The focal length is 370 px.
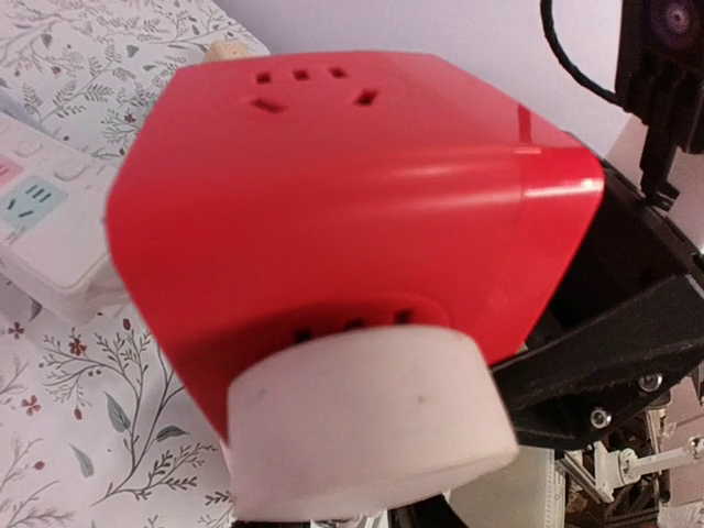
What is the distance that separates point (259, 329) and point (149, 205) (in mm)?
19

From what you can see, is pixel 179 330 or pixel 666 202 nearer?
pixel 179 330

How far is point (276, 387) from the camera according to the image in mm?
41

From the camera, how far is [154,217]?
0.032m

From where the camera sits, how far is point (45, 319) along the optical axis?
0.701 feet

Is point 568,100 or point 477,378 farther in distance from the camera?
point 568,100

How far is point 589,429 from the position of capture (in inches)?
3.33

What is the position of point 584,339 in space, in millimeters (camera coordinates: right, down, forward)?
(48, 16, 64)

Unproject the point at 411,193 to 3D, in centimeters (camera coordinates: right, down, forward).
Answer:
(0.6, -0.6, 3.6)

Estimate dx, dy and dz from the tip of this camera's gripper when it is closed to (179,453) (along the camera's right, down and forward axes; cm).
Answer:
(-13.0, 9.7, 14.9)

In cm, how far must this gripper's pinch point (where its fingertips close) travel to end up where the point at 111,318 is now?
24.7

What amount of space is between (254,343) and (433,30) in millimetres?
691

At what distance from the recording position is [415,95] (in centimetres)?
5.2

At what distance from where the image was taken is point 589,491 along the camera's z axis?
72.1cm

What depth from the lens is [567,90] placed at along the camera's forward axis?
555 millimetres

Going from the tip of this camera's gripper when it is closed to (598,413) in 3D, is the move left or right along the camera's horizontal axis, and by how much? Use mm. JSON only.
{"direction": "right", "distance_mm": 70}

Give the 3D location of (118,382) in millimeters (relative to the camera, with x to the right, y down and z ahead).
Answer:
(-173, 93, 235)

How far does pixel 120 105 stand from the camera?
339 millimetres

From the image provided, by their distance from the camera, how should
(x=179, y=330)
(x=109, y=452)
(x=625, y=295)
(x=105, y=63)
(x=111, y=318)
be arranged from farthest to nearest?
(x=105, y=63)
(x=111, y=318)
(x=109, y=452)
(x=625, y=295)
(x=179, y=330)

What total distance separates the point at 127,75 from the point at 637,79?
48.3cm

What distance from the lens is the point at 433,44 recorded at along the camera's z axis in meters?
0.587

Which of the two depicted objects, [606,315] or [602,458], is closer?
[606,315]

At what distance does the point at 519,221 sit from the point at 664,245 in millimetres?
74

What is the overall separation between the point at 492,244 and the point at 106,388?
0.286 m

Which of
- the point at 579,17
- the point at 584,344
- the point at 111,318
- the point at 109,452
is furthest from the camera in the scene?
the point at 579,17

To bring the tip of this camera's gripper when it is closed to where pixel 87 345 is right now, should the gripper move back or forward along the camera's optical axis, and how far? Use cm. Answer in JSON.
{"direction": "forward", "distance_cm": 13.8}
